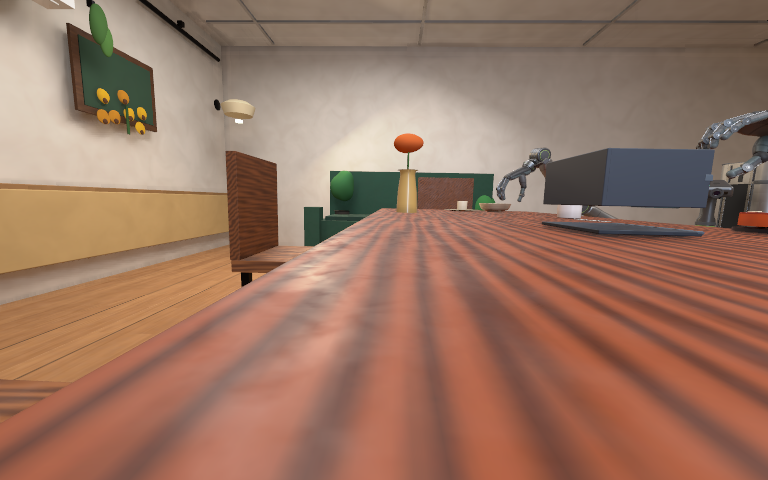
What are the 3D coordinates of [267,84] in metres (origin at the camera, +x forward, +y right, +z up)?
(5.047, -1.905, 2.543)

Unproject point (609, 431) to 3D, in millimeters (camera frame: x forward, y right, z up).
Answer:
(77, 56, -48)

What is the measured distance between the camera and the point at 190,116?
169.72 inches

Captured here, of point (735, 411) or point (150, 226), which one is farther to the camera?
point (150, 226)

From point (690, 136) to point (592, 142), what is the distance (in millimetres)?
1514

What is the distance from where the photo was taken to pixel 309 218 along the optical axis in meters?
3.565

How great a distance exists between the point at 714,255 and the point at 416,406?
0.469m

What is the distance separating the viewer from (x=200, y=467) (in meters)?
0.064

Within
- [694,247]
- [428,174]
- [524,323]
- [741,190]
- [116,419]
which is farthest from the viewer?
[428,174]

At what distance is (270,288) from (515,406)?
0.152 meters

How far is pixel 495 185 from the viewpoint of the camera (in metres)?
5.112

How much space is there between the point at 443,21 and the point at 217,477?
16.890 feet

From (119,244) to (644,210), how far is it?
724.2cm

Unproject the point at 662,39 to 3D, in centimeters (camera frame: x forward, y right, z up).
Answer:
(452.8, 408.7, 294.2)

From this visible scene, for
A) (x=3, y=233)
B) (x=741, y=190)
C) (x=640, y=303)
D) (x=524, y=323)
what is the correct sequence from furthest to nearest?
(x=3, y=233) → (x=741, y=190) → (x=640, y=303) → (x=524, y=323)

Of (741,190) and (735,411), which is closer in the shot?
(735,411)

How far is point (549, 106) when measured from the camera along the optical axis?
492.4cm

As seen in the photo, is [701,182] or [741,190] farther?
[741,190]

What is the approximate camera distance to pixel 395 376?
99mm

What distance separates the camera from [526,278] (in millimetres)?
232

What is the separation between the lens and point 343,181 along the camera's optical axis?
410.7 centimetres

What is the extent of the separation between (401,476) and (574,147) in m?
6.009

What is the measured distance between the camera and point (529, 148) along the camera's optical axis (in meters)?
5.017
